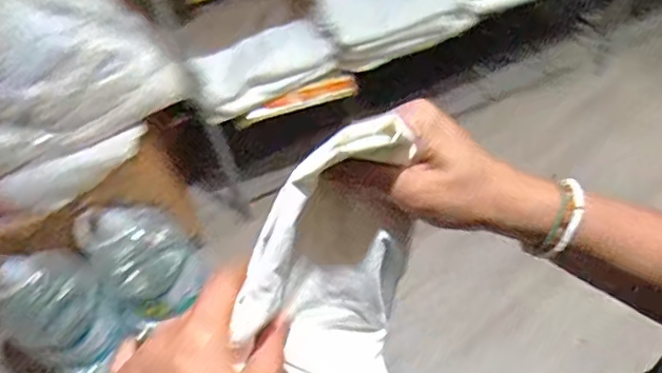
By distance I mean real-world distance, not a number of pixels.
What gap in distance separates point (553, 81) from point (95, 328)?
5.382 feet

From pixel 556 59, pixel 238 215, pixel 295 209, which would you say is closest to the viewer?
pixel 295 209

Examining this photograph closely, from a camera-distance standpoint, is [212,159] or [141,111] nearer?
[141,111]

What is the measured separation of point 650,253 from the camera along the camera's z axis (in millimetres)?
368

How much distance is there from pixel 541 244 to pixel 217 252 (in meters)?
1.39

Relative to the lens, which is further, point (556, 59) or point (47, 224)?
point (556, 59)

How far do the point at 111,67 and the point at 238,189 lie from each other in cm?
57.2

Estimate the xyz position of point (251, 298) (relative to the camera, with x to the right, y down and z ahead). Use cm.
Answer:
(-4.2, 6.0, 33.5)

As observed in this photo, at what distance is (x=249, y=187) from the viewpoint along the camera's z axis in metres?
1.66

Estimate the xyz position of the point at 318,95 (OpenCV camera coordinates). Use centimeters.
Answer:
(-2.8, -21.6, 143.5)

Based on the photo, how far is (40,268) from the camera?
126.5cm

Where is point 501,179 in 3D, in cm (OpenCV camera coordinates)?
(10.3, -0.4, 36.1)

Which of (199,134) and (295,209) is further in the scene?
(199,134)

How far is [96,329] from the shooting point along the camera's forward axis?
137.3 cm

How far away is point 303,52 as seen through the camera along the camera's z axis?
1409mm

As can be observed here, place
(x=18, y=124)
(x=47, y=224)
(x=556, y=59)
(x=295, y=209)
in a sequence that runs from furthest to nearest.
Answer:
(x=556, y=59)
(x=47, y=224)
(x=18, y=124)
(x=295, y=209)

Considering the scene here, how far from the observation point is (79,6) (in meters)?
1.10

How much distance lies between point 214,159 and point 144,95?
312 millimetres

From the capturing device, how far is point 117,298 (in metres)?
1.38

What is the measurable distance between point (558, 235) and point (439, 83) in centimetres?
174.2

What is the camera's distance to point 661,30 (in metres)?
2.18

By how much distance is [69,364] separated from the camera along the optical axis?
1355 mm

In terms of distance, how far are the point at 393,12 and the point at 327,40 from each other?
27.9cm
